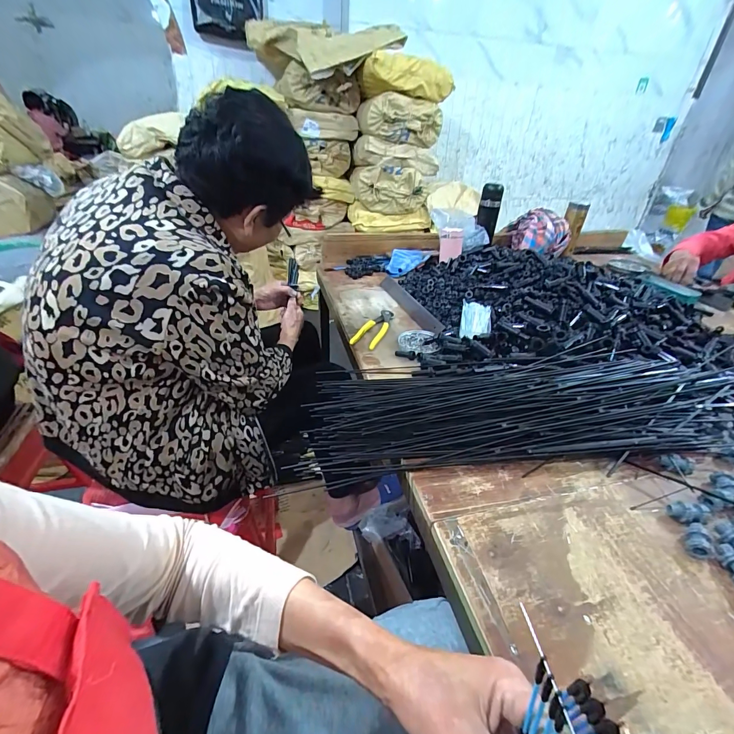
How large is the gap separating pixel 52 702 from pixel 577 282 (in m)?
0.94

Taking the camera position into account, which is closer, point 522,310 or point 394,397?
point 394,397

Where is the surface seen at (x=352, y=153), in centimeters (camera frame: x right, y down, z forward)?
(-7.8, -117.8, 203.8)

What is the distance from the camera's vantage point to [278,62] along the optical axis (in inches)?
79.95

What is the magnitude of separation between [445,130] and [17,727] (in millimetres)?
2677

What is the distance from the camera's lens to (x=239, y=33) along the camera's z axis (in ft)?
6.37

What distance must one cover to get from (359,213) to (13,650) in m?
2.11

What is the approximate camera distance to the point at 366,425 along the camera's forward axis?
0.51 m

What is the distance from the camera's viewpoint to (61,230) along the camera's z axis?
0.54m

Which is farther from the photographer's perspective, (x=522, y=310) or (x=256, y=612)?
(x=522, y=310)

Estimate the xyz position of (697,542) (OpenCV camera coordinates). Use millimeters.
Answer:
(347, 185, 388)

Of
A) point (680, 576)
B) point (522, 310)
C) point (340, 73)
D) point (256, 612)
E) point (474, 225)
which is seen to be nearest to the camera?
point (256, 612)

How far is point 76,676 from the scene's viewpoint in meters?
0.17

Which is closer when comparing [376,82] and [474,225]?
[474,225]

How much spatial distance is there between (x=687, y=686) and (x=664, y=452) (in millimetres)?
275

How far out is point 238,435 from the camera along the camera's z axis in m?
0.71

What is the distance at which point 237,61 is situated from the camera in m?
1.99

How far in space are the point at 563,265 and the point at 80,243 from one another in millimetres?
944

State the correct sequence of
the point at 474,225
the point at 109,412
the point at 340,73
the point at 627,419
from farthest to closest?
the point at 340,73, the point at 474,225, the point at 109,412, the point at 627,419

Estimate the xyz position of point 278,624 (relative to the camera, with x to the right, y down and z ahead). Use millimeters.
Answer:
(-70, 204, 294)

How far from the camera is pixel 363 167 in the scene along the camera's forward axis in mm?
1931

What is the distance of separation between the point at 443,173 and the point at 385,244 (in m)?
1.71

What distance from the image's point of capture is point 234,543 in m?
0.35
